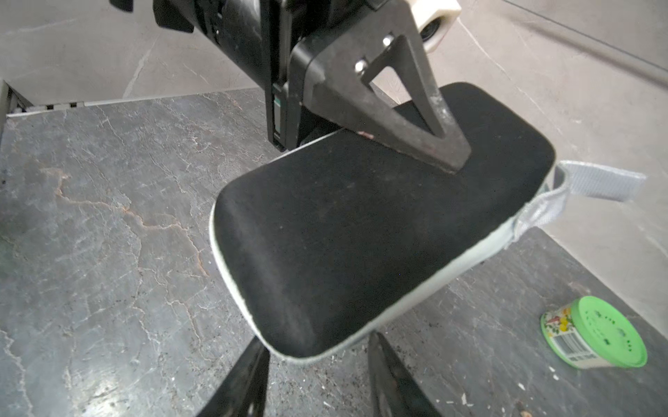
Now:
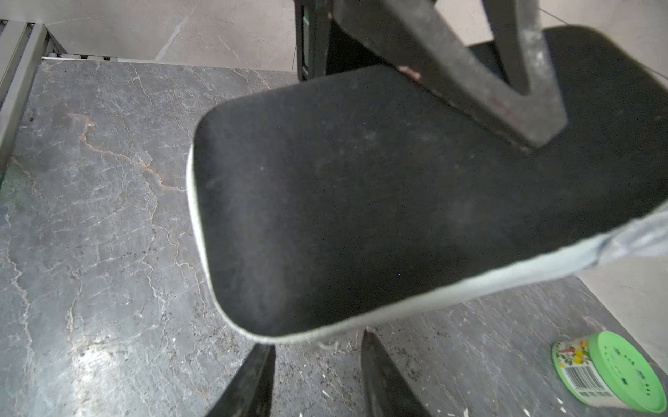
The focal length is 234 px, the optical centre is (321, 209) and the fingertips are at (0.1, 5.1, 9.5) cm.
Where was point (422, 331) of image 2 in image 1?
[415, 325]
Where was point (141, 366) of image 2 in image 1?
[143, 411]
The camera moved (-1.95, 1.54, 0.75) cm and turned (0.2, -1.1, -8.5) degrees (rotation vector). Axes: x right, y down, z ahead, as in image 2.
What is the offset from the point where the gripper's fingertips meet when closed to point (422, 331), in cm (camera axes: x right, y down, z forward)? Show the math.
Same point in image 1: (415, 325)
Lens distortion: small
Corrected for the turn = (415, 325) rotated by (-0.2, 1.1, 8.5) degrees = (402, 340)
Parallax in x = 402 - 422 = -20 px
Pixels from centre = 402 - 321 = 81 px
Depth = (focal length * move right - pixels from centre * move ahead) / parallax = (234 * (-1.95) - 81 * 0.75) / (-20) = (-456.3 - 60.75) / (-20) = -517.05 / (-20) = 25.9 cm
Right of the camera: about 11.2 cm
Down from the camera: about 12.7 cm
Offset = (right, down, depth) - fingertips = (11.2, 12.7, 25.9) - (0.1, 5.1, 9.5) = (11.1, 7.6, 16.4) cm
Is that point where the fingertips would close? no
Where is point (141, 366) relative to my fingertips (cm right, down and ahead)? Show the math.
Same point in image 1: (143, 411)
Lens distortion: small, but non-square pixels can throw off triangulation
Depth by eye: about 18.5 cm
Right of the camera: about -14.3 cm
Down from the camera: about 11.6 cm
Offset = (right, down, depth) - fingertips = (-14.3, 11.6, 18.5) - (0.1, 5.1, 9.5) = (-14.4, 6.5, 9.0) cm
Is that point where the fingertips would close? no
